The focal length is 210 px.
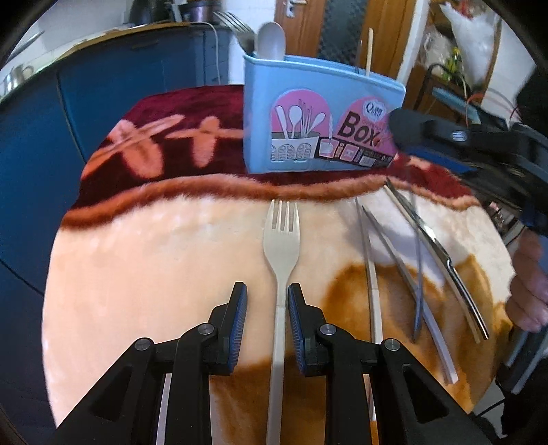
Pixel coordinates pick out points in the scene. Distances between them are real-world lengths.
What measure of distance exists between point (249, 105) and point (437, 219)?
22.9 cm

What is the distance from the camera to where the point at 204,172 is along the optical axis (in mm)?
187

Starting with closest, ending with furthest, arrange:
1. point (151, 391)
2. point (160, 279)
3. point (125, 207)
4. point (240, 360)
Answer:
1. point (151, 391)
2. point (240, 360)
3. point (160, 279)
4. point (125, 207)

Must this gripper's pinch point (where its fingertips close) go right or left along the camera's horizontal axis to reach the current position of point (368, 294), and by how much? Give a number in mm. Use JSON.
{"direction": "right", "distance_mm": 67}

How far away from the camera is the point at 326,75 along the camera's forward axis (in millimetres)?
123

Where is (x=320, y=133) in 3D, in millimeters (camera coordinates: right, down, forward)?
(45, -89, 168)

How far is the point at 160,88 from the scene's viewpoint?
621 mm

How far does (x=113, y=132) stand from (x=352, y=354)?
1.218ft

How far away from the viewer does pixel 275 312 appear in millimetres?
119

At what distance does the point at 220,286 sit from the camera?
12.5 cm

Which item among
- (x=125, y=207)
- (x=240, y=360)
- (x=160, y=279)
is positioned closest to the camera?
(x=240, y=360)

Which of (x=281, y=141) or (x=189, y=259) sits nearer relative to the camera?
(x=189, y=259)

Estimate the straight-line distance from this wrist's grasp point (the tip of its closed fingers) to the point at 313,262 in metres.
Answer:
0.035

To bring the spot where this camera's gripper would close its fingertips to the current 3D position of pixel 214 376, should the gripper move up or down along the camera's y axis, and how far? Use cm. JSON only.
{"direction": "down", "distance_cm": 4.3}

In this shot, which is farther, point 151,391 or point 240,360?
point 240,360

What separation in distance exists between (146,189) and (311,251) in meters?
0.151

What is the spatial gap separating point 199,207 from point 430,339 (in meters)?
0.205

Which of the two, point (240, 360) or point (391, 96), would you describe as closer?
point (240, 360)

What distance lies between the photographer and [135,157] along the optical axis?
195mm

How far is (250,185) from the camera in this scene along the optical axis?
0.583 ft

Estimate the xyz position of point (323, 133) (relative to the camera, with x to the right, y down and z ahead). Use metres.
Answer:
(0.048, -0.090, 0.168)

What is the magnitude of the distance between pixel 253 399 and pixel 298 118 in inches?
7.79

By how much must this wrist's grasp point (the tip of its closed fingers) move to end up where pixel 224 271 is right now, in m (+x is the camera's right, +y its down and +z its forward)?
(-0.028, -0.011, 0.000)

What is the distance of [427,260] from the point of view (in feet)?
0.493

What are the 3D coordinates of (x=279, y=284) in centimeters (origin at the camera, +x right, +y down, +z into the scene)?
(0.6, 3.1, 12.9)

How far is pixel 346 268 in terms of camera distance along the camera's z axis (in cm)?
14.0

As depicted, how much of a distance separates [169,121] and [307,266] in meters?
0.272
